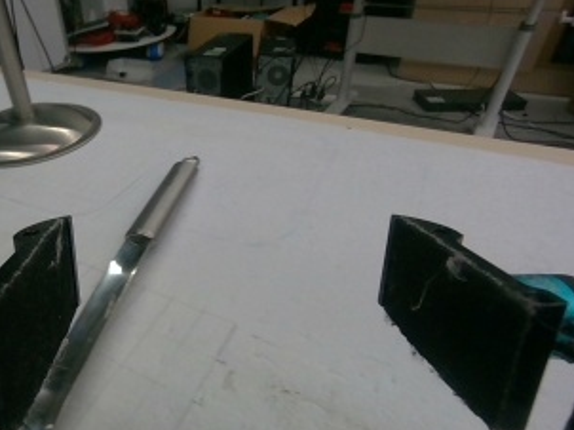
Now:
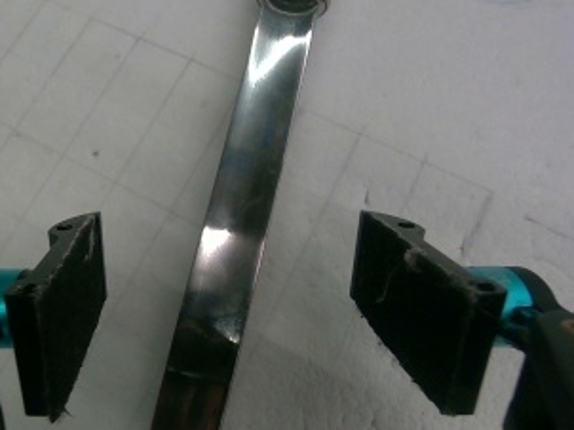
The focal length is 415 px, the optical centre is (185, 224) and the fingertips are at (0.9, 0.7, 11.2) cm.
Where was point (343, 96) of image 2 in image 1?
[166, 282]
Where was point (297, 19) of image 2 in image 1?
[139, 246]
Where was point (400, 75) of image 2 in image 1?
[197, 273]
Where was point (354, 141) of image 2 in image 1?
[168, 302]
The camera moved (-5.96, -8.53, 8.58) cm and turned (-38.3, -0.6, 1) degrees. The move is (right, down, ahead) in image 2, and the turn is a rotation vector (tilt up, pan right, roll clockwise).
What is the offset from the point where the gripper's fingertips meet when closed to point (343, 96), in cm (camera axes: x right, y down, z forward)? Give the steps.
In image 1: (166, 282)
Lens distortion: small
Without the rotation = (166, 282) rotated by (38.3, 0.6, -1) degrees = (166, -19)
Parallax in x = 166 − 343 = -177 px
Pixels from centre = 166 − 185 = -19 px
Depth = (focal length × move right − pixels from centre × move ahead) ÷ parallax = (415 × (-5.96) − (-19) × 8.58) ÷ (-177) = (-2473.4 − (-163.02)) ÷ (-177) = -2310.38 ÷ (-177) = 13.1 cm
Right of the camera = (x − centre x) × depth ÷ focal length = (343 − 185) × 13.1 ÷ 415 = 5.0 cm
Down from the camera = (y − centre y) × depth ÷ focal length = (96 − 224) × 13.1 ÷ 415 = -4.0 cm
Offset = (right, down, depth) − fingertips = (5.0, -4.0, 13.1) − (0.9, 0.7, 11.2) = (4.1, -4.7, 1.9) cm
Is that point where the fingertips would close? no
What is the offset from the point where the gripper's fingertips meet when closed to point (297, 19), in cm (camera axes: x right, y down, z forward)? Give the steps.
In image 1: (139, 246)
Lens distortion: small
Without the rotation = (139, 246) rotated by (38.3, 0.6, -1) degrees = (131, -68)
Parallax in x = 131 − 297 = -166 px
Pixels from centre = 131 − 185 = -54 px
Depth = (focal length × move right − pixels from centre × move ahead) ÷ parallax = (415 × (-5.96) − (-54) × 8.58) ÷ (-166) = (-2473.4 − (-463.32)) ÷ (-166) = -2010.08 ÷ (-166) = 12.1 cm
Right of the camera = (x − centre x) × depth ÷ focal length = (297 − 185) × 12.1 ÷ 415 = 3.3 cm
Down from the camera = (y − centre y) × depth ÷ focal length = (19 − 224) × 12.1 ÷ 415 = -6.0 cm
Offset = (right, down, depth) − fingertips = (3.3, -6.0, 12.1) − (0.9, 0.7, 11.2) = (2.4, -6.7, 0.9) cm
Is that point where the fingertips would close? no
